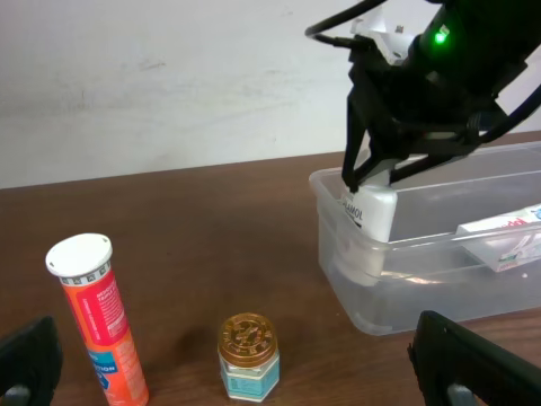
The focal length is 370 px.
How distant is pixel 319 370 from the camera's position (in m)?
0.281

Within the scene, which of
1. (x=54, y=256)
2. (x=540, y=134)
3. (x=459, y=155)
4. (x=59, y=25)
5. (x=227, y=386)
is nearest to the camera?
(x=54, y=256)

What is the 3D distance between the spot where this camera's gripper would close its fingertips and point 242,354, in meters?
0.154

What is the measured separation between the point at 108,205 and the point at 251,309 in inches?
11.53

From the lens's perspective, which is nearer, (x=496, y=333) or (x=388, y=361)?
(x=388, y=361)

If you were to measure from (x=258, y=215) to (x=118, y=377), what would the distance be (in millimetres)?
284

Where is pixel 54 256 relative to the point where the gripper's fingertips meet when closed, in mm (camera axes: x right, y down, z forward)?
(-106, -5, 91)

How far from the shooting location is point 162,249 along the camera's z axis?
41.7 cm

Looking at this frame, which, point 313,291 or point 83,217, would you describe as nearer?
point 313,291

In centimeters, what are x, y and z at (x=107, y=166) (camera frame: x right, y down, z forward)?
(-27.1, -6.1, 58.8)

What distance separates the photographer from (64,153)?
0.564 metres

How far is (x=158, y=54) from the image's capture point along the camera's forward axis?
1.725 ft

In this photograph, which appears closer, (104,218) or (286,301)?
(286,301)

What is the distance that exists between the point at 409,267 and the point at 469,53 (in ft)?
0.455

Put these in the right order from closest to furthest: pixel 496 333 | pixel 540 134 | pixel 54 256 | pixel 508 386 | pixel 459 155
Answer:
1. pixel 508 386
2. pixel 54 256
3. pixel 459 155
4. pixel 496 333
5. pixel 540 134

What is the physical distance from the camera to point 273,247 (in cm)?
41.8

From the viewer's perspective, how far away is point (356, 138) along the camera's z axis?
29.8 cm

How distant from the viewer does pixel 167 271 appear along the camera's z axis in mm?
382

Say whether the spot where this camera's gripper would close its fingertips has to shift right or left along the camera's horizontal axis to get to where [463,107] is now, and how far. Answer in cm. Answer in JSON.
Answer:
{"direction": "right", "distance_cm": 12.9}

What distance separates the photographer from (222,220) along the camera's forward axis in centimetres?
47.1

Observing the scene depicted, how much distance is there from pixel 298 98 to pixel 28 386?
574mm

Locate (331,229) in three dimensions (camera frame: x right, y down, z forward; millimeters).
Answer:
(52, 23, 318)

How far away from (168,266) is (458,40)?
322mm

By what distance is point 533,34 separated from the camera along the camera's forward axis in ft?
0.651

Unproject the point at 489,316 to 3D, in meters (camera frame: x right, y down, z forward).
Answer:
(0.186, 0.096, 0.325)

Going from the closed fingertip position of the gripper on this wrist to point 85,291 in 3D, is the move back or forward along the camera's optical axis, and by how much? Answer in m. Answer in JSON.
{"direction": "forward", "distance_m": 0.093}

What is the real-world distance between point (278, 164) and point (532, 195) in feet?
1.126
